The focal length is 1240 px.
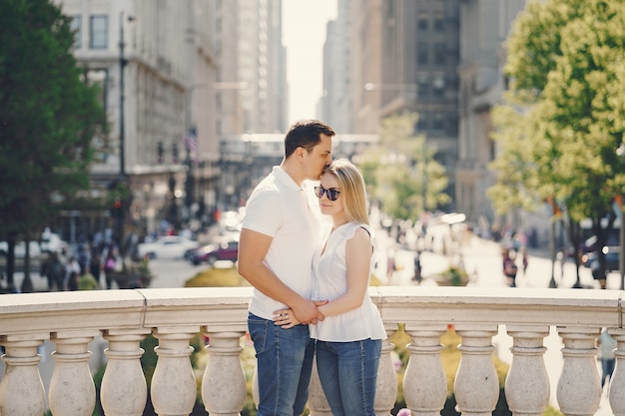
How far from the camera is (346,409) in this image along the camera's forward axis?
22.8 feet

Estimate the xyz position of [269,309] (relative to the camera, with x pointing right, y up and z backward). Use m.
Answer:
(-0.24, -0.57, -6.90)

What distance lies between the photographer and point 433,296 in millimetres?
7531

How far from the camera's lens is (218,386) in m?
7.36

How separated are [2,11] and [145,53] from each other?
41.5m

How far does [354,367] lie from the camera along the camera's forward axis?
6.85m

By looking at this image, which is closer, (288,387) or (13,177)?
(288,387)

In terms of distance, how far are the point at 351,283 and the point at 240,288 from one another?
3.92ft

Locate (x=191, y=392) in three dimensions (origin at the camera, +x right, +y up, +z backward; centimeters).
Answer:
(-72, -109, -732)

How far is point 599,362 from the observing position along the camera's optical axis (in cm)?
2245

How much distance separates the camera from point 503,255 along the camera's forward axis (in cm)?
4138

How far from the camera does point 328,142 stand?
701 centimetres

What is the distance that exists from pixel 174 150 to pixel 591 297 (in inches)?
2542

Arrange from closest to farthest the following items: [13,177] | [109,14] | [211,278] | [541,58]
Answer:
[211,278]
[13,177]
[541,58]
[109,14]

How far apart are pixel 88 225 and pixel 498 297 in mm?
57647

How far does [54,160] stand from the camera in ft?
120

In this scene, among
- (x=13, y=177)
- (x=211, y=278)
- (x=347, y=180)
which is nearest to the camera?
(x=347, y=180)

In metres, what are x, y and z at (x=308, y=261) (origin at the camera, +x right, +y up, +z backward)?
(-0.03, -0.31, -7.00)

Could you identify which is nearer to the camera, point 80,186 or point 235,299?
point 235,299

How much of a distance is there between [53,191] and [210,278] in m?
15.2

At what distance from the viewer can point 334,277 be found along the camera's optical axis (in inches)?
273

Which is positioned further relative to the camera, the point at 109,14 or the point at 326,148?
the point at 109,14

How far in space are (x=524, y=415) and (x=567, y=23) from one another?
1299 inches
